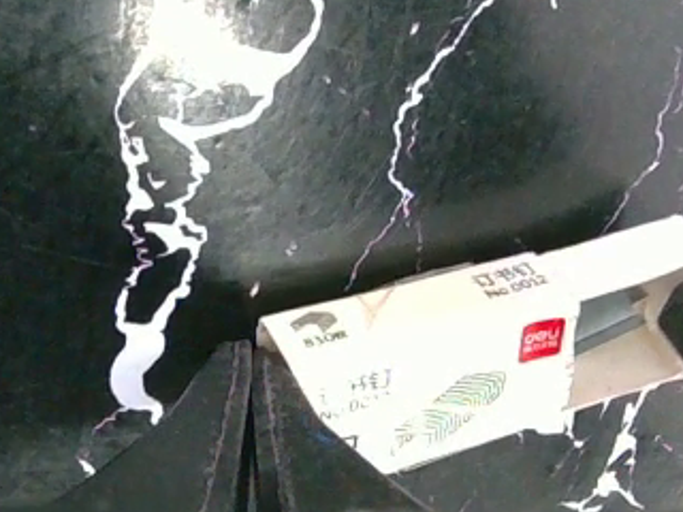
the spot at pixel column 681, row 404 z-depth - 21.5 centimetres
far object the spot at pixel column 496, row 18 vs the spot at pixel column 496, row 237 - The spot at pixel column 496, row 237
the spot at pixel column 496, row 18 to the spot at pixel column 681, row 404 straight line - 12.5 centimetres
d(the spot at pixel column 632, row 99, the spot at pixel column 378, row 340) - 6.5 centimetres
3D dist the spot at pixel column 52, row 421 to the spot at pixel column 496, row 237 - 8.7 centimetres
sensor-to-spot at pixel column 477, row 327 distance - 14.1 centimetres
the spot at pixel column 52, row 421 camera depth - 13.9 centimetres
the spot at pixel column 632, row 99 camera distance - 15.4 centimetres
